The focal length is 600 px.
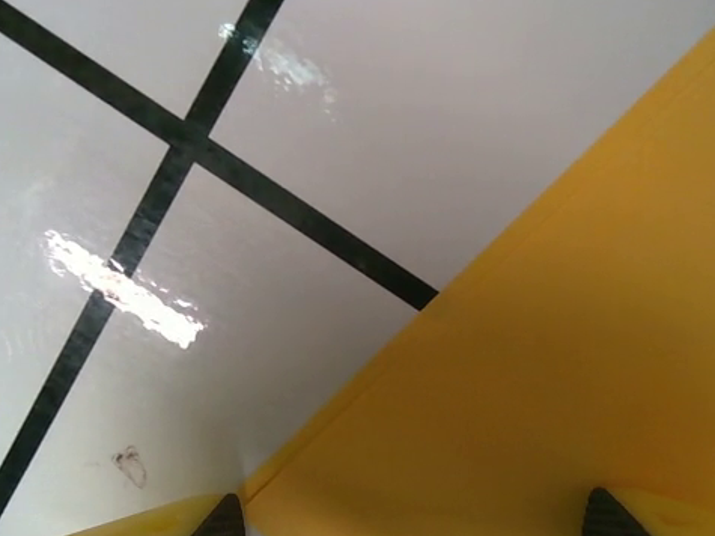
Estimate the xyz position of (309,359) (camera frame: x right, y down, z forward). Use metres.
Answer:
(-0.007, 0.014, 0.089)

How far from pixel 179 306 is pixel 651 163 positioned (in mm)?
69

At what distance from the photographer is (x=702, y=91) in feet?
0.244

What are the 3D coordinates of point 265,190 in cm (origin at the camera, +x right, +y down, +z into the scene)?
(-1.3, -1.1, 8.5)

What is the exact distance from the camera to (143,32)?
0.082 meters

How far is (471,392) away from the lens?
3.41 inches

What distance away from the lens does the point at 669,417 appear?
0.084 m

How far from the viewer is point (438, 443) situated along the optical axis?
89 mm

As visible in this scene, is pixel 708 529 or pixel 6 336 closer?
pixel 708 529

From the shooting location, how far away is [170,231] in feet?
0.287

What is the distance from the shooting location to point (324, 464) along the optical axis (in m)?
0.092

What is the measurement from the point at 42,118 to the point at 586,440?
0.298 ft

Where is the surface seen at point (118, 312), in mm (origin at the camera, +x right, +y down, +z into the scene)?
(-36, 7, 91)

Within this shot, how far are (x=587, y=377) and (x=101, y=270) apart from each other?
0.073m

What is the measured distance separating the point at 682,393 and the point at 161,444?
8.0 cm

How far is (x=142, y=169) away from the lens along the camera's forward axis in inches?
3.40

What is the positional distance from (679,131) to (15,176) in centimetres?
9.2

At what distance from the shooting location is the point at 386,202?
0.272 ft

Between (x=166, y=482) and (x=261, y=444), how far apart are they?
0.058 feet

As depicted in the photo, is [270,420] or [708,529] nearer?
[708,529]
